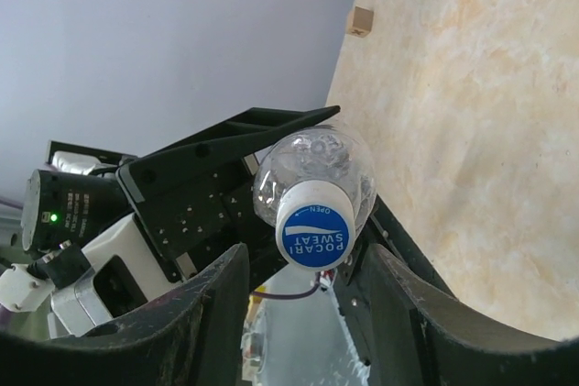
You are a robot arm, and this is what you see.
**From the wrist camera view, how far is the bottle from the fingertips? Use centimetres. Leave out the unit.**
2.6

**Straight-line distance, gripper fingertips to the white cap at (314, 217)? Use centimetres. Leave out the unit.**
1.5

